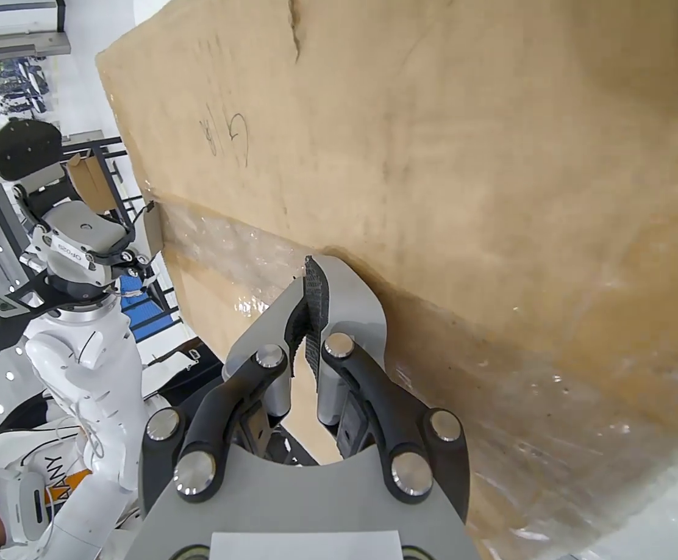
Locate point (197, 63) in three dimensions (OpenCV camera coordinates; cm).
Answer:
(-5.9, -9.0, 11.2)

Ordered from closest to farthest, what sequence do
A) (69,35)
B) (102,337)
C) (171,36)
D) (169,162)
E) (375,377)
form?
1. (375,377)
2. (171,36)
3. (169,162)
4. (102,337)
5. (69,35)

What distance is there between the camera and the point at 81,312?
284 millimetres

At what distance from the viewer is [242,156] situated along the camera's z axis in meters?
0.125

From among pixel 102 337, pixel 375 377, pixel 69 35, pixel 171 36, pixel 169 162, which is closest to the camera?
pixel 375 377

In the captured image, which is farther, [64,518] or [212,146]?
[64,518]

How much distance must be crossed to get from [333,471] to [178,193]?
0.620ft

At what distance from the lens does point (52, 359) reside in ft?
0.974

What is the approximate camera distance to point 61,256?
239 millimetres

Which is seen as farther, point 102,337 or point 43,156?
point 102,337

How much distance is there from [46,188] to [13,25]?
14.340 ft

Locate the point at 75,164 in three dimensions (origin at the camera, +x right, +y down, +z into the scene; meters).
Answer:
(-0.919, -0.400, 0.911)

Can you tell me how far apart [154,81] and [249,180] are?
7.7 cm

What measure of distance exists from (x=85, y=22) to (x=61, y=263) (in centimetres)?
356.6

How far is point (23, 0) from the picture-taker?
6.944 feet

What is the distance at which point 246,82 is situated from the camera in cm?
10.3

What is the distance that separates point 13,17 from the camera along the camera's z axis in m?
2.175

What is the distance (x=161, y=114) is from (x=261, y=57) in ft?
0.294

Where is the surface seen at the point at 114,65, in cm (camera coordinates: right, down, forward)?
(-13.8, -13.1, 15.8)

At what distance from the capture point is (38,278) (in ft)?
0.837

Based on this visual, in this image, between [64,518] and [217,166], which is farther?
[64,518]

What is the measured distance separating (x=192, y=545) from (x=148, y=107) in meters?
0.200

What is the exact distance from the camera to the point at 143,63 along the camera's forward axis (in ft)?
0.450
